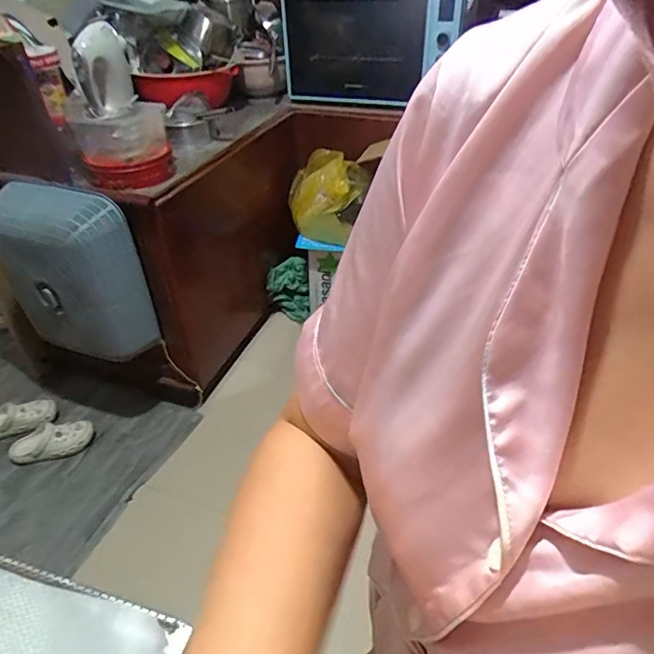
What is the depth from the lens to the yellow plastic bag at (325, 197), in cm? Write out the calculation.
Edges: (341, 151), (306, 238)
Real span across the view ≈ 32.8 cm
Span in the image = sqrt((341 - 306)^2 + (238 - 151)^2) = 94 px
Focal length ≈ 490 px
Depth = focal length * real span / span in the image = 490 * 32.8 / 94 = 171.0 cm
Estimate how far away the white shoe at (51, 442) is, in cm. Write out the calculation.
Edges: (9, 448), (94, 434)
Real span across the view ≈ 27.9 cm
Span in the image = sqrt((94 - 9)^2 + (448 - 434)^2) = 86 px
Depth = focal length * real span / span in the image = 490 * 27.9 / 86 = 159.0 cm
